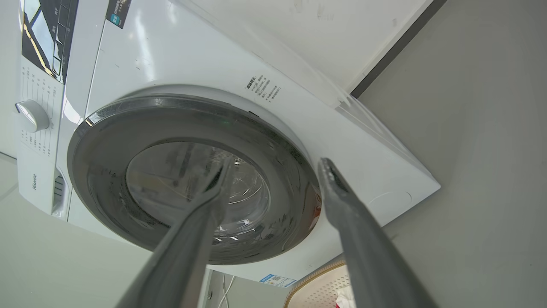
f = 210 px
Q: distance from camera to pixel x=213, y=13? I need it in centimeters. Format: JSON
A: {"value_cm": 32.0}
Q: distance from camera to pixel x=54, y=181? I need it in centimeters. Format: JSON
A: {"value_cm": 43.2}
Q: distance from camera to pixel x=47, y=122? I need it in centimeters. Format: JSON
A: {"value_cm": 35.1}
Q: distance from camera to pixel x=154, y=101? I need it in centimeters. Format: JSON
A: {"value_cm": 27.8}
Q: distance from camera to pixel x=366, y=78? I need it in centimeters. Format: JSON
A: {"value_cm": 96.1}
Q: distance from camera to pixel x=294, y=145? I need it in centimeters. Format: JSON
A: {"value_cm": 32.2}
